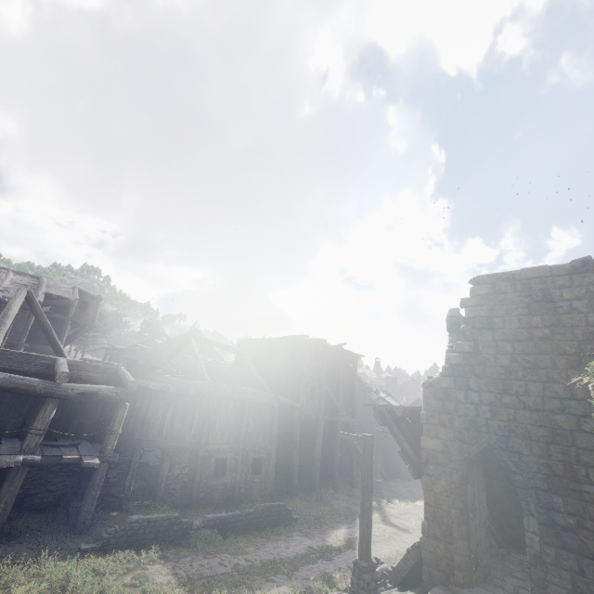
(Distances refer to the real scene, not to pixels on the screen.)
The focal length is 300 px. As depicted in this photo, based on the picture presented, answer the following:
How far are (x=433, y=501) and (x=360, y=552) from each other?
283 centimetres

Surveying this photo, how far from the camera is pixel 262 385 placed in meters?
20.2

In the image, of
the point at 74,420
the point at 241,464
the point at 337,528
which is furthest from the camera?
the point at 241,464

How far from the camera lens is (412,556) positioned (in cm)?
982

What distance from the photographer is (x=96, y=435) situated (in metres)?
12.5

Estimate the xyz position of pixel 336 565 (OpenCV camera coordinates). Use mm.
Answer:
(1451, 9881, 10922)

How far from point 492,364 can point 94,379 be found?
15.6 metres

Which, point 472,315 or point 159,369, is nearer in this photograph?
point 472,315

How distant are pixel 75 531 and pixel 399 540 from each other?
14.0 m

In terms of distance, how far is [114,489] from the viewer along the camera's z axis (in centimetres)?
1265

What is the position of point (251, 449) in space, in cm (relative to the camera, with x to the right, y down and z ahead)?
(-265, 900, 1752)

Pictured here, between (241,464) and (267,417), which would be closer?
(241,464)

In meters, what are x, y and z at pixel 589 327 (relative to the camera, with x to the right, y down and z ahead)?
(8.48, 0.87, 8.60)

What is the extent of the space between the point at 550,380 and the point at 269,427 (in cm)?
1466

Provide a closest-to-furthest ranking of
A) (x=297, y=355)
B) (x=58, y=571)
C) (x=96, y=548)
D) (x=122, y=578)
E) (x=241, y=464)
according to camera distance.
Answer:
(x=58, y=571), (x=122, y=578), (x=96, y=548), (x=241, y=464), (x=297, y=355)

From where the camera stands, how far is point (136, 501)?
1341 centimetres

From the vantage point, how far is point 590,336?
852cm

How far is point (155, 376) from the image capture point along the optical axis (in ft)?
48.2

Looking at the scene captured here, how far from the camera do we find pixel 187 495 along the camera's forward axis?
574 inches

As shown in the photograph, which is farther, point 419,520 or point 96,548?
point 419,520

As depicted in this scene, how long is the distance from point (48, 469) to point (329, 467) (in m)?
20.2

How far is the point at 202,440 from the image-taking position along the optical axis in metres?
15.5

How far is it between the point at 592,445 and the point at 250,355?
19.6 metres
